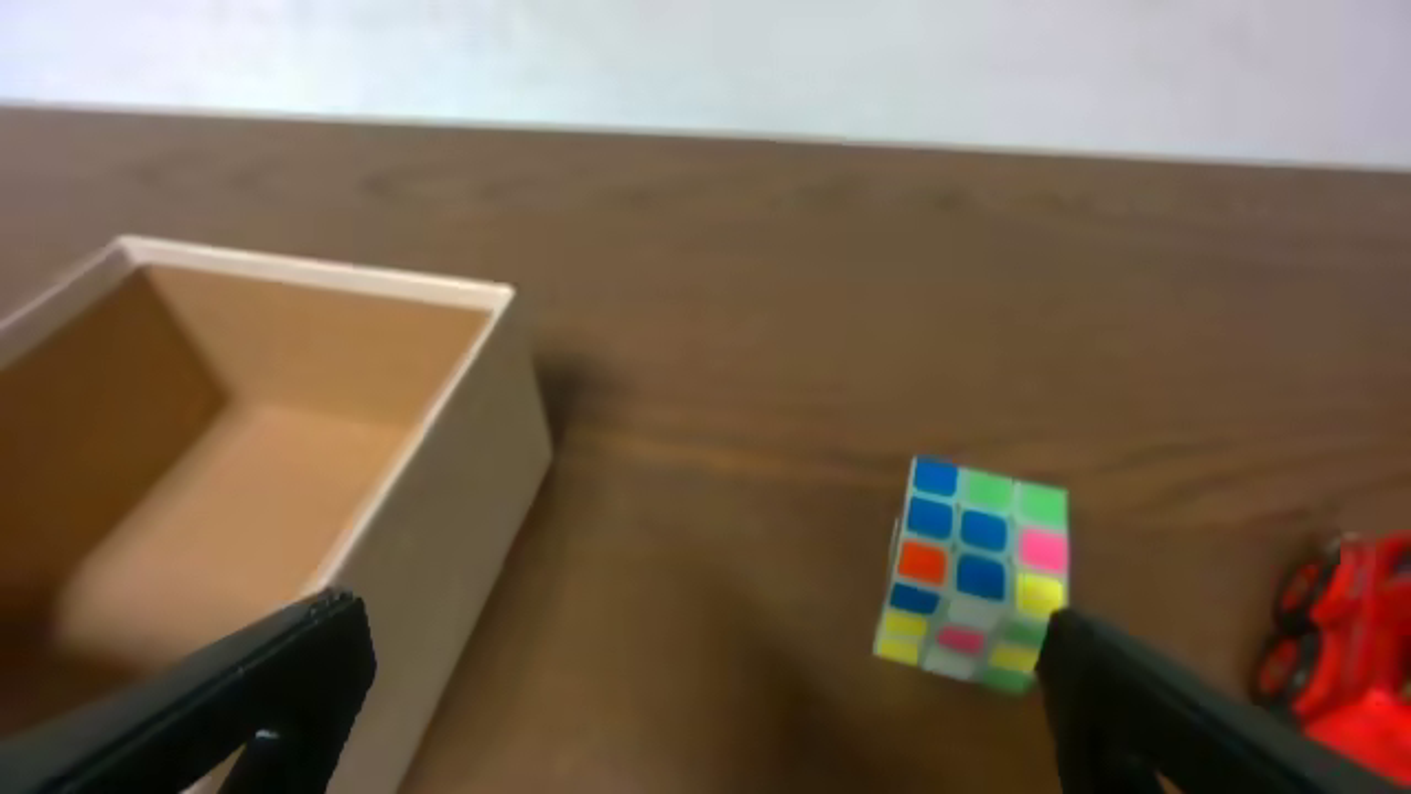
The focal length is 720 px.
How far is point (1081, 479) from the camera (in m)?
0.334
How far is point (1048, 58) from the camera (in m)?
0.505
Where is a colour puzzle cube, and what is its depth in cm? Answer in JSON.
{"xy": [977, 587], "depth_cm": 23.5}
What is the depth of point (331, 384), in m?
0.340
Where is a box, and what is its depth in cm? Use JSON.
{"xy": [276, 433], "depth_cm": 35.8}
